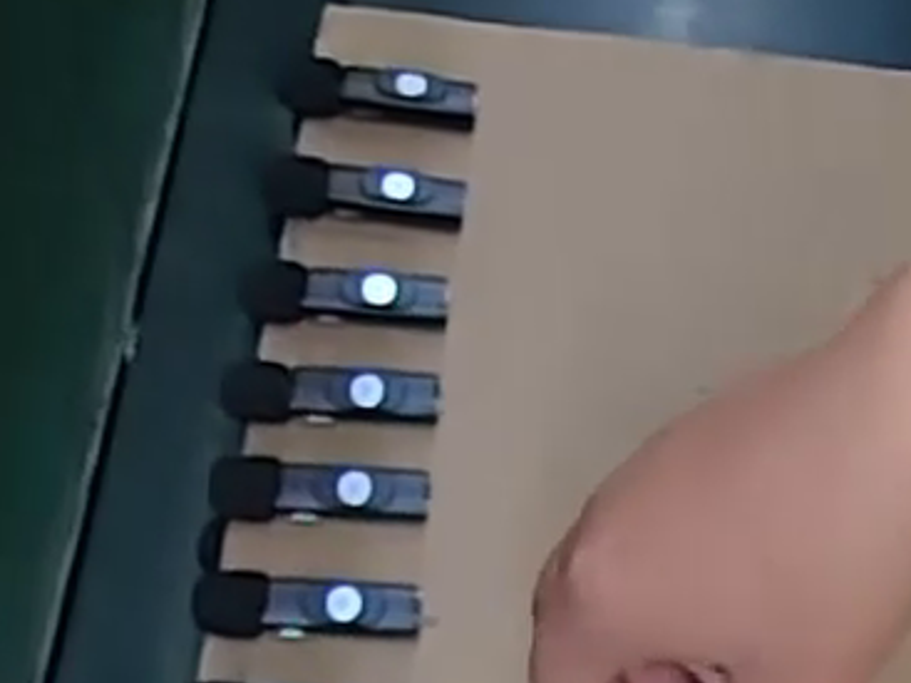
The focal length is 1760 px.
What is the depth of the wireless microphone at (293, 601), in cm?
51.5
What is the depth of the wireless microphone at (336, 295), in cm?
55.7
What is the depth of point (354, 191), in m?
0.565
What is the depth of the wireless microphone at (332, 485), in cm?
53.0
